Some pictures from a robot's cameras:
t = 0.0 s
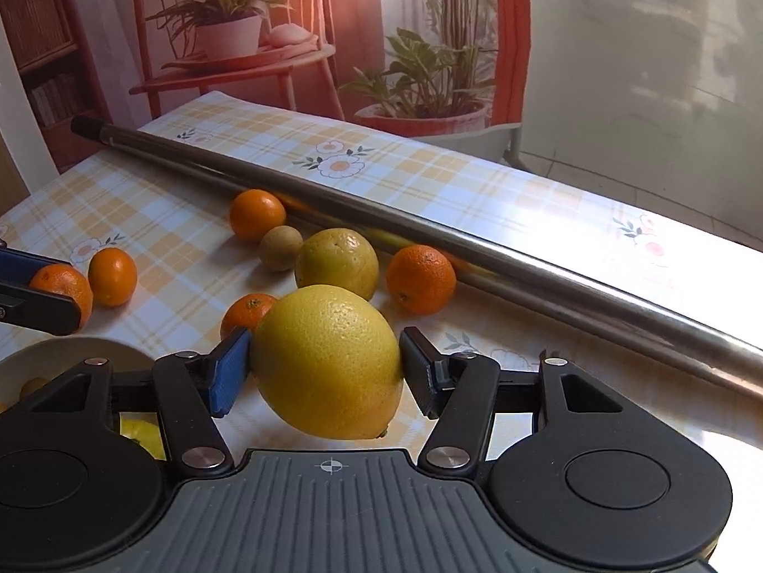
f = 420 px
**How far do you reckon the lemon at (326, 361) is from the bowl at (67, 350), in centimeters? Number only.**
16.7

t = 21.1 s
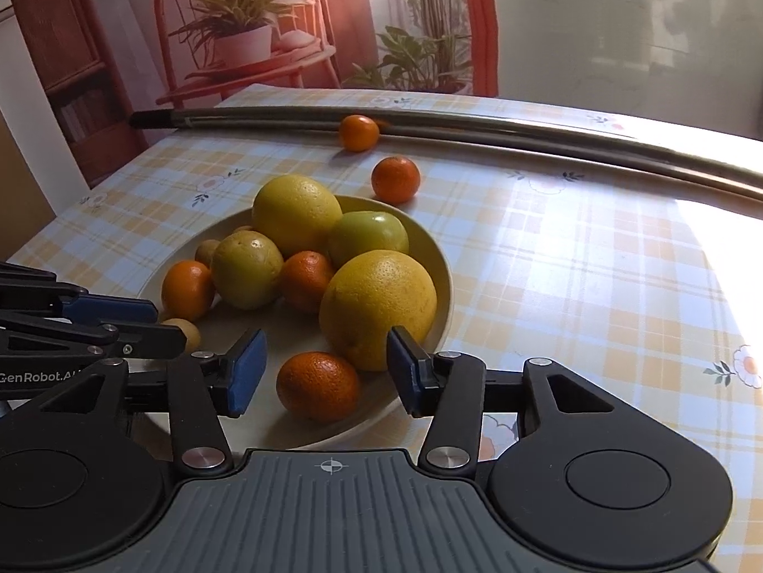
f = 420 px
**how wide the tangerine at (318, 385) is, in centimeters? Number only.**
3.8

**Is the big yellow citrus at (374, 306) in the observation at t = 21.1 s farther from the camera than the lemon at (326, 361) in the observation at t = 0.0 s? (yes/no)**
Yes.

